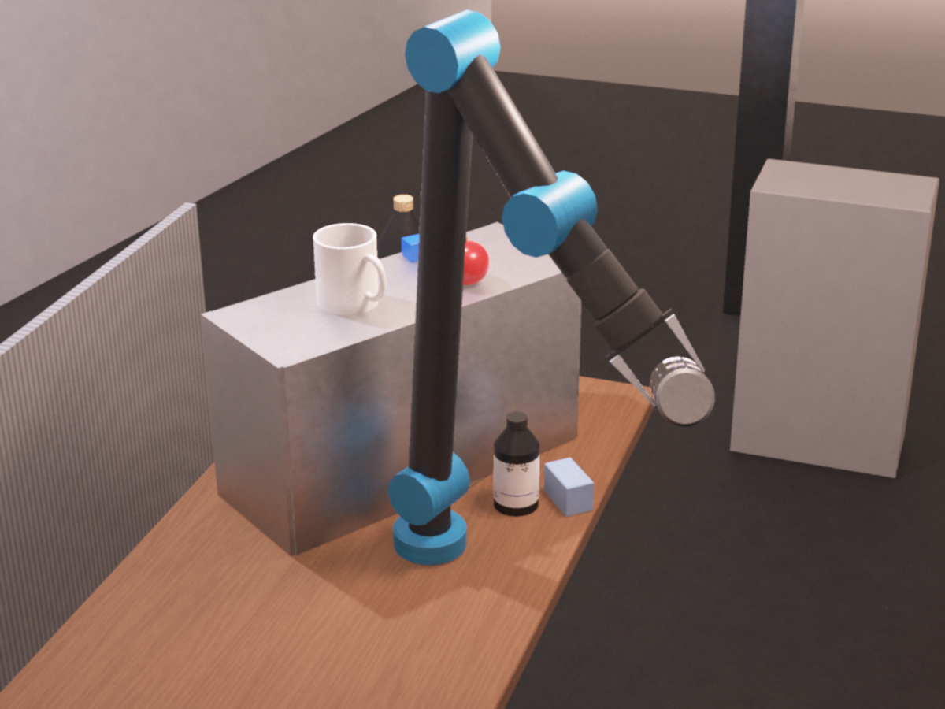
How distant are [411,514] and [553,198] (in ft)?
1.814

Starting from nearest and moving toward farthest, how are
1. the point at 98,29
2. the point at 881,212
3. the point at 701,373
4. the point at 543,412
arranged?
the point at 701,373, the point at 543,412, the point at 881,212, the point at 98,29

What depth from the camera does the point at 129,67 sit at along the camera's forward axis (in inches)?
211.57

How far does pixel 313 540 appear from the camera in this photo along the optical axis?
223.8cm

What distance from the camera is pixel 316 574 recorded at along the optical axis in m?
2.191

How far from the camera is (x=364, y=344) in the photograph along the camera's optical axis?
7.100ft

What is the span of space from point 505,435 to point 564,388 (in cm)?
19.9

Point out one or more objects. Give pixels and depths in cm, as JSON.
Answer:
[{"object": "mug", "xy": [347, 269], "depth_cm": 219.6}, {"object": "block", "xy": [568, 487], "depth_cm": 229.2}]

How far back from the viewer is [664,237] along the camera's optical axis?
18.198 ft

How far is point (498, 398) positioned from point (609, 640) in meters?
1.375

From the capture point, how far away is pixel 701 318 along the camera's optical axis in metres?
4.996

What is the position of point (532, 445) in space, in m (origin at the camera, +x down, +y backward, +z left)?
(0.127, -2.278, -0.084)

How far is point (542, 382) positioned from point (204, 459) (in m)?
0.833

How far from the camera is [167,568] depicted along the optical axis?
2.205m

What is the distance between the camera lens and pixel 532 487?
7.550ft

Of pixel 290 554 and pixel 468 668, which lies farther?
pixel 290 554

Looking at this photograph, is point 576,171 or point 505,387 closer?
point 505,387

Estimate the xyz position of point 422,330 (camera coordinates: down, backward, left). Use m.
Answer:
(-0.030, -2.058, 0.063)
